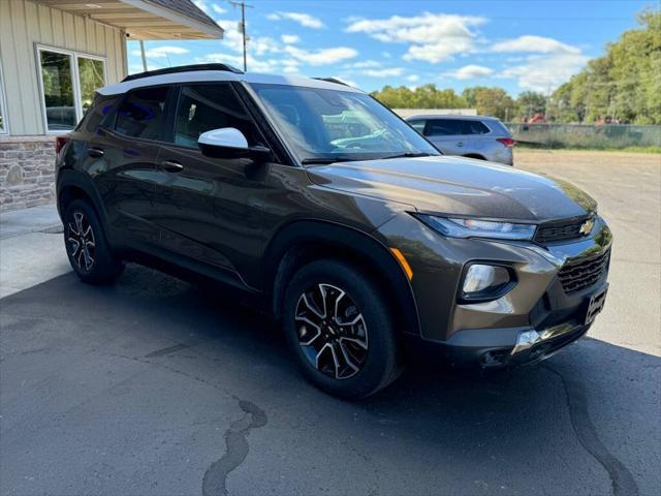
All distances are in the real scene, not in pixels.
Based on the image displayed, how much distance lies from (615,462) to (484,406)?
72 cm

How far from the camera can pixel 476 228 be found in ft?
8.19

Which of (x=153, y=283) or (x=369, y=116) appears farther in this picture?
(x=153, y=283)

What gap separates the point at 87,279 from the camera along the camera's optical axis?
4945mm

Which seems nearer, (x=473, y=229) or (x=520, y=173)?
(x=473, y=229)

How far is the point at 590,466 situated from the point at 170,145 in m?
3.29

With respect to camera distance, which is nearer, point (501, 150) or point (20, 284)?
point (20, 284)

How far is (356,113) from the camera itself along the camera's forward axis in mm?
3920

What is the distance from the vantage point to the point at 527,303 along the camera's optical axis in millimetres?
2479

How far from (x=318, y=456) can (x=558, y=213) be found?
1.75m

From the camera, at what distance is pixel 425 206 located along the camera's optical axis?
2.57 metres

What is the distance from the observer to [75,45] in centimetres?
990

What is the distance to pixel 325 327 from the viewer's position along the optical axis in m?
3.02

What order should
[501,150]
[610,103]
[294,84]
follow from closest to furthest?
[294,84]
[501,150]
[610,103]

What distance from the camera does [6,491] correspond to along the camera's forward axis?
2301 mm

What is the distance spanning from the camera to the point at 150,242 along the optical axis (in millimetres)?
4059

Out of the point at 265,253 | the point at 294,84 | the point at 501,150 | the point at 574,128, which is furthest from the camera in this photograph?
the point at 574,128

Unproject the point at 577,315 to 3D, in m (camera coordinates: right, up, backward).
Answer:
(1.33, -0.36, -2.78)

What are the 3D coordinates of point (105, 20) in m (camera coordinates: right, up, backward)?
(-4.51, 4.58, -10.38)

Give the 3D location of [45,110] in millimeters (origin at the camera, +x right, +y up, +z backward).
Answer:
(-5127, 2485, -9312)

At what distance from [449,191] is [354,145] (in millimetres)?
1049

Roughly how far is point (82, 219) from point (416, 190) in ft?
11.3

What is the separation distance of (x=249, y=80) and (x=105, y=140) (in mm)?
1639
